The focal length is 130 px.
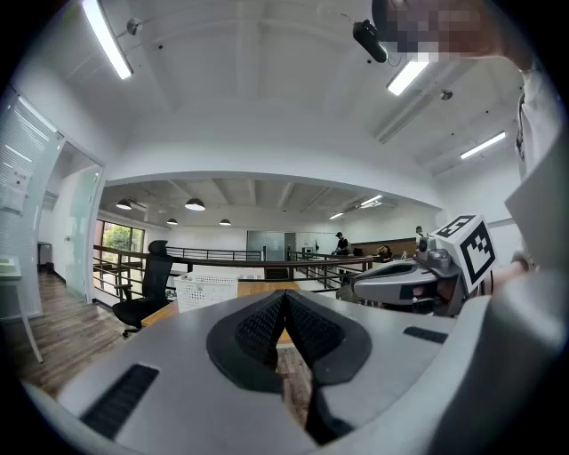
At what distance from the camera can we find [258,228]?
266.06 inches

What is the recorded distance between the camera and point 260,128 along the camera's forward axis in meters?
1.851

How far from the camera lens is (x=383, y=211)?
194.80 inches

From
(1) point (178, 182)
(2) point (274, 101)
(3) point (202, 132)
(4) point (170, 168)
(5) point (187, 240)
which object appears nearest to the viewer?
(4) point (170, 168)

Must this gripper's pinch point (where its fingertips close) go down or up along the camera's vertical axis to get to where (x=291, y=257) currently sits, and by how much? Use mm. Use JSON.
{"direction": "down", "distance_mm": 1606}

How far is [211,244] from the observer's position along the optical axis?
256.56 inches

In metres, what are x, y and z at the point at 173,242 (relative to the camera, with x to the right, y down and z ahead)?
(-5.982, 0.973, 6.147)

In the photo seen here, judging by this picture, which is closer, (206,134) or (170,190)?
(206,134)

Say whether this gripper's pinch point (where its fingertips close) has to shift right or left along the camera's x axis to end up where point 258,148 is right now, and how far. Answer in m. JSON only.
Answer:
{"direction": "left", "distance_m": 0.366}

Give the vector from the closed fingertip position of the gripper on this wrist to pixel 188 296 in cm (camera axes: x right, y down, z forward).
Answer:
(-51.3, 33.0, 46.6)

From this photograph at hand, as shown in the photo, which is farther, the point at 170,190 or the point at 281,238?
the point at 281,238

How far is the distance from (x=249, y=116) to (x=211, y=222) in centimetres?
585.7

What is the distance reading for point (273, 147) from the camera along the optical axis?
1.826m

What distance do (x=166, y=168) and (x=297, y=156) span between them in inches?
75.99

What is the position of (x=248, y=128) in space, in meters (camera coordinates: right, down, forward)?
(-0.544, -1.518, 1.819)

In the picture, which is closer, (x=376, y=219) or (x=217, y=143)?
(x=217, y=143)

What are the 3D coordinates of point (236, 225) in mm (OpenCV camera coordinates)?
(-2353, 41, 6644)

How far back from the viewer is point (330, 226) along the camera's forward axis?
696.4 cm

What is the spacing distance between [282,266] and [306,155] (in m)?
1.638

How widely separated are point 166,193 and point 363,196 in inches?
336.12

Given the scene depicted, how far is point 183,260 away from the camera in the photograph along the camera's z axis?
137.1 cm

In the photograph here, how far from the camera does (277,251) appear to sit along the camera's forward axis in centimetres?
696.6

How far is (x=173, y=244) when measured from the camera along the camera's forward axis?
6.141m

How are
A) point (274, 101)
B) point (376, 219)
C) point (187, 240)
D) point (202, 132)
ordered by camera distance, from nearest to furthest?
point (202, 132), point (274, 101), point (376, 219), point (187, 240)

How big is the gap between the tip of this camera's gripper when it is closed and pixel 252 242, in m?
6.936

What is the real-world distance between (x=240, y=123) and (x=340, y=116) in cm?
182.5

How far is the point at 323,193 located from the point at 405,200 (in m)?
3.196
